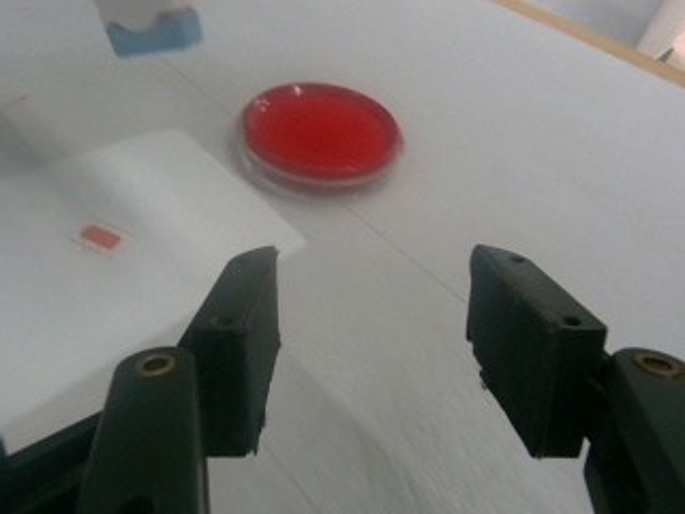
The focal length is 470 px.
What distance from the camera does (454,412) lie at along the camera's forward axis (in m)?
0.149

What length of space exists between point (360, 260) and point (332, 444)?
0.243ft

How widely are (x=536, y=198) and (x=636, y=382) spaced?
18.1 centimetres

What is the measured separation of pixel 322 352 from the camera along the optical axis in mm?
157

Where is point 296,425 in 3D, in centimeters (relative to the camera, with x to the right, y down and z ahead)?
(-1.4, 5.1, 13.9)

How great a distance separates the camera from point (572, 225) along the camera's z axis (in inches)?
8.65

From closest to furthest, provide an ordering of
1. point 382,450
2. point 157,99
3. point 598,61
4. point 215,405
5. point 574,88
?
1. point 215,405
2. point 382,450
3. point 157,99
4. point 574,88
5. point 598,61

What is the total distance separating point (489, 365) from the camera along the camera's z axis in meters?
0.092

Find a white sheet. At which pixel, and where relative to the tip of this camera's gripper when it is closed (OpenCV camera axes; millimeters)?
[18,298], offset (-116, 6, 40)

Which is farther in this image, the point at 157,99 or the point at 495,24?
the point at 495,24

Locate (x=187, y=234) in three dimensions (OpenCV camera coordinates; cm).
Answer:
(-6.1, -0.9, 18.2)

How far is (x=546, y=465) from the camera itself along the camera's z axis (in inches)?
5.59

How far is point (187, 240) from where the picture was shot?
180mm

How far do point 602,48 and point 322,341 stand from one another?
429 millimetres

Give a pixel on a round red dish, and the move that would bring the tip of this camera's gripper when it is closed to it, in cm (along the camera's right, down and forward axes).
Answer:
(322, 131), offset (-1.6, -6.8, 10.7)

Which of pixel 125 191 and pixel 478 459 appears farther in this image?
pixel 125 191

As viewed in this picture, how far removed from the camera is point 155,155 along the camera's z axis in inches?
8.29

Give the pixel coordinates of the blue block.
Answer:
(153, 39)

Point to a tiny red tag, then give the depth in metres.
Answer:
[101, 236], 0.175 metres

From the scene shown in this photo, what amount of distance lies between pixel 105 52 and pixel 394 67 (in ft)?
0.573

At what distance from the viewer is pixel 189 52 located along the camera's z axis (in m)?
0.279
